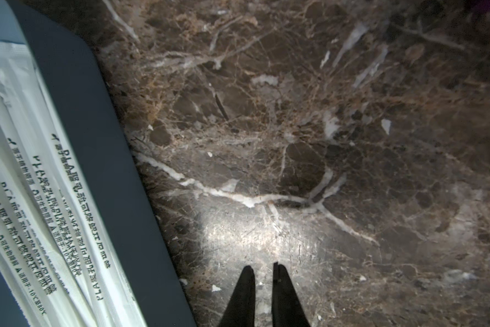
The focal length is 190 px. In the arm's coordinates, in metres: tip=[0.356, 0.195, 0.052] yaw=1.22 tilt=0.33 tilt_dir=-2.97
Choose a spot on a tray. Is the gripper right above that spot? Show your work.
Tray: pixel (94, 156)
Where the gripper would land: (271, 232)
Error right in the picture ≈ -0.099 m
Error up in the picture ≈ 0.052 m
Picture right, in the arm's axes = (cos(yaw), sin(yaw)) = (cos(1.22), sin(1.22)) = (0.344, 0.939)
Picture up, in the arm's axes = (-sin(yaw), cos(yaw)) = (-0.939, 0.344)
Move = error right * picture right + error up * picture up = -0.099 * (0.344, 0.939) + 0.052 * (-0.939, 0.344) = (-0.083, -0.075) m
Target = tip + move = (0.356, 0.195) + (-0.083, -0.075) = (0.273, 0.120) m
Distance to move = sqrt((-0.083)^2 + (-0.075)^2) = 0.112 m
Lined up (within 0.02 m)? 0.112 >= 0.02, so no
